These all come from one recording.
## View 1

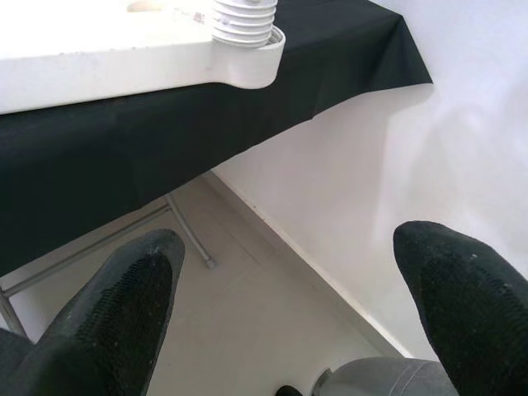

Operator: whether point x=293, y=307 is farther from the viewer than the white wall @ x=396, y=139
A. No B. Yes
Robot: B.
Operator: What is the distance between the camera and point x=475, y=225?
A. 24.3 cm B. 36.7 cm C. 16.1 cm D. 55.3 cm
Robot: D.
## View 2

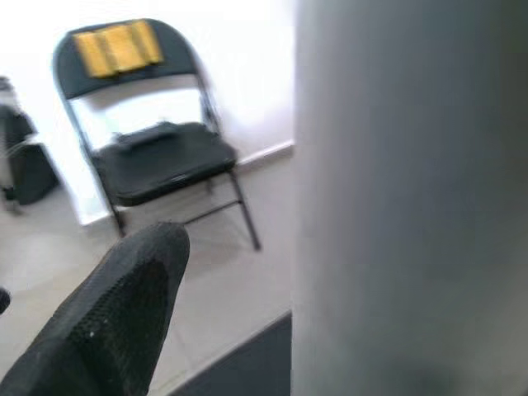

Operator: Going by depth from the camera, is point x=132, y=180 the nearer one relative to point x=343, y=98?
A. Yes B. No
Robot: B.
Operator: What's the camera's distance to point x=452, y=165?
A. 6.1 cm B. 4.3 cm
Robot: B.
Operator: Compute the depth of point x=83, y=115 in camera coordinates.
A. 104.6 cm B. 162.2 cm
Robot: A.
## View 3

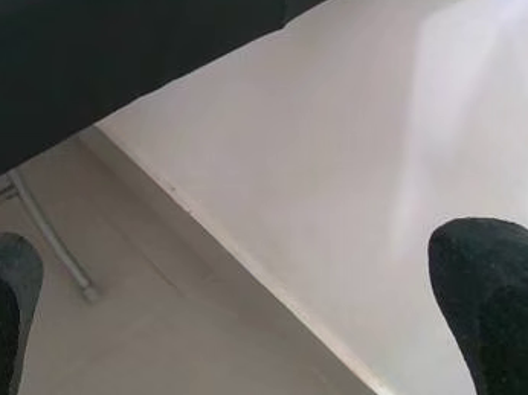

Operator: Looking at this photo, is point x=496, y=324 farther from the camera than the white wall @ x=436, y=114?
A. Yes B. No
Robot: B.
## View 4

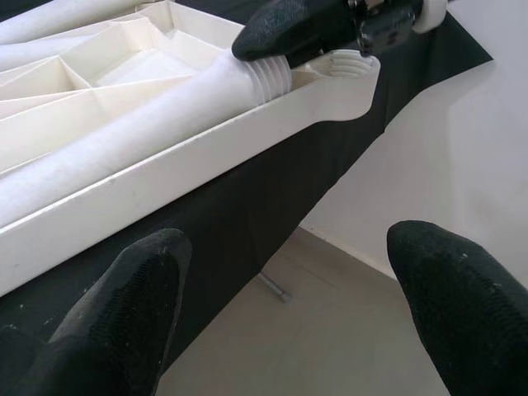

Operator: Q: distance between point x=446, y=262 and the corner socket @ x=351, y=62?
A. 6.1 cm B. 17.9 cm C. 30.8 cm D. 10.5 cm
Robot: B.
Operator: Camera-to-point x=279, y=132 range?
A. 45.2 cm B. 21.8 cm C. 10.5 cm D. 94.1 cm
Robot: B.
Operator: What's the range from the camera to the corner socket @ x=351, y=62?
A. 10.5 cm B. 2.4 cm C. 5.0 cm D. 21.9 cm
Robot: D.
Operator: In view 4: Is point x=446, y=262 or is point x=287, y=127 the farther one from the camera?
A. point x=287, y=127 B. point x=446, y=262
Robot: A.
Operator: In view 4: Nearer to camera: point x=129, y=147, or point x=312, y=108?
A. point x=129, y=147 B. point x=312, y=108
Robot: A.
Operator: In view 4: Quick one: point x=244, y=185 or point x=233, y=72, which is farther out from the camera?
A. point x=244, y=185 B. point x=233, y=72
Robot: A.
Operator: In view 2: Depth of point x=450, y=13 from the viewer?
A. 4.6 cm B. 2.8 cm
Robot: A.
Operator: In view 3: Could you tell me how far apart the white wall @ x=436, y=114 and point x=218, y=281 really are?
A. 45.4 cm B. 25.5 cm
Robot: A.
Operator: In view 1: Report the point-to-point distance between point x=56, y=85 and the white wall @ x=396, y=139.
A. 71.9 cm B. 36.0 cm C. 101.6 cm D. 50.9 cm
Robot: D.
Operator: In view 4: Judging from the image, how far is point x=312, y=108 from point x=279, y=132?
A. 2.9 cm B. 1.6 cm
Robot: A.
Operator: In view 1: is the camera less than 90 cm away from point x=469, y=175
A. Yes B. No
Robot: A.
